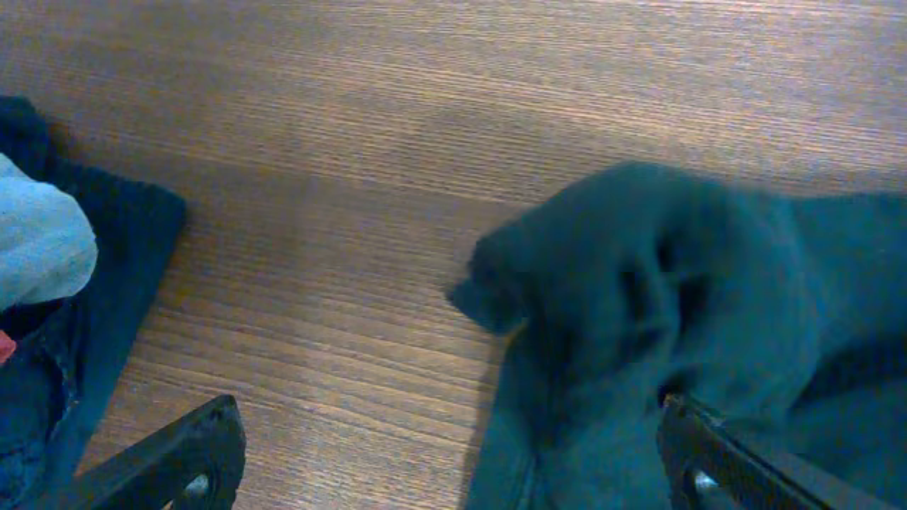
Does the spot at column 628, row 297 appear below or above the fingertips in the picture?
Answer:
above
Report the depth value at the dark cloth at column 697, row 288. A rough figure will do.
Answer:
18 cm
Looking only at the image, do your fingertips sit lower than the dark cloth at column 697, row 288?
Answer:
yes
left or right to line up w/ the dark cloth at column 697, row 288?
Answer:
right
